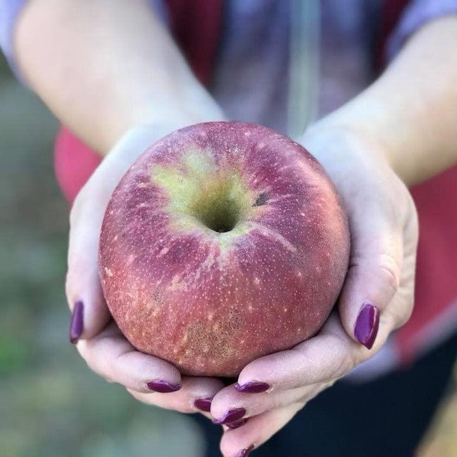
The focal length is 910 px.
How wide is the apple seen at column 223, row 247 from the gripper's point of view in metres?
0.102 metres
